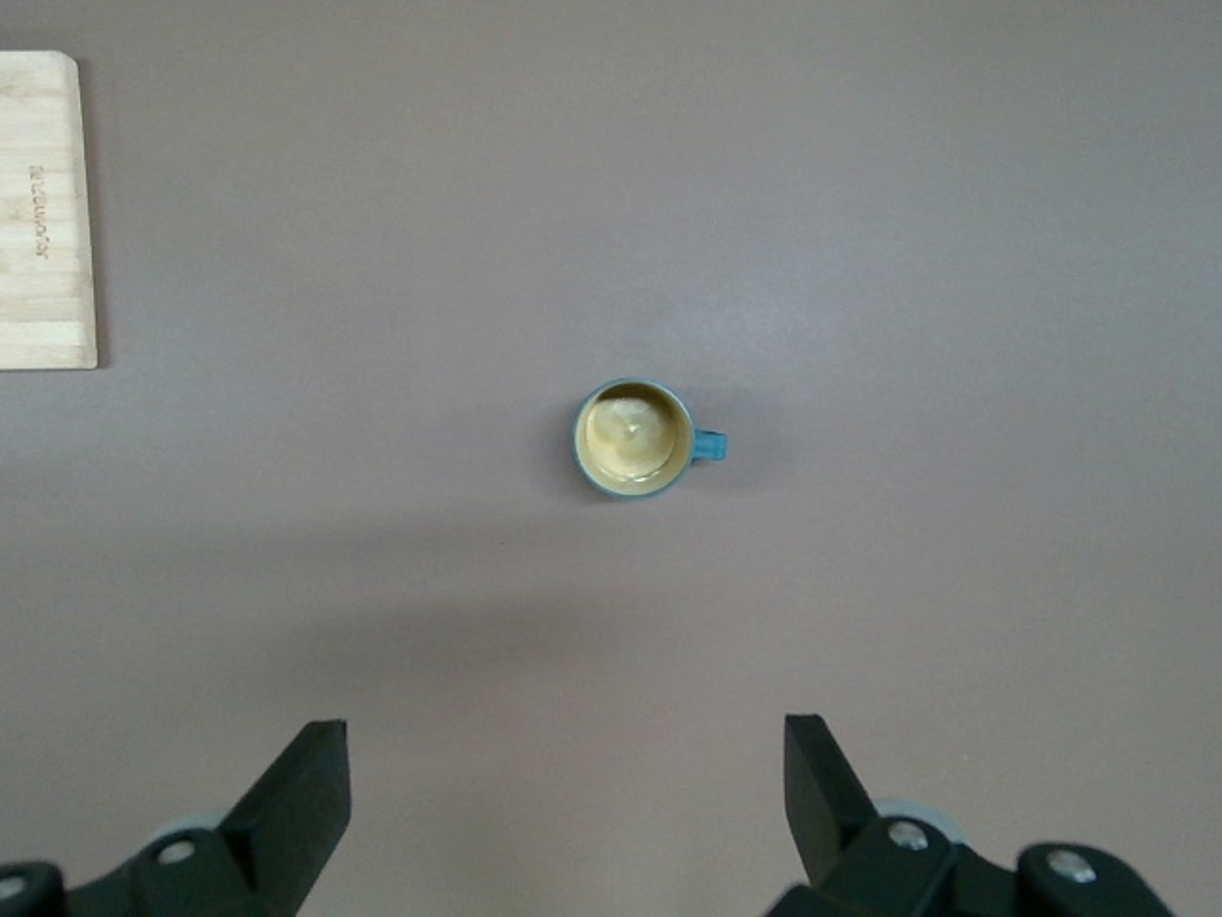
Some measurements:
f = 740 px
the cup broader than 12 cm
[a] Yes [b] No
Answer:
[b]
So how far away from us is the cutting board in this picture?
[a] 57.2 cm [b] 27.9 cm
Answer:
[a]
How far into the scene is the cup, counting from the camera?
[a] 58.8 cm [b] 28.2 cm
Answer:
[a]
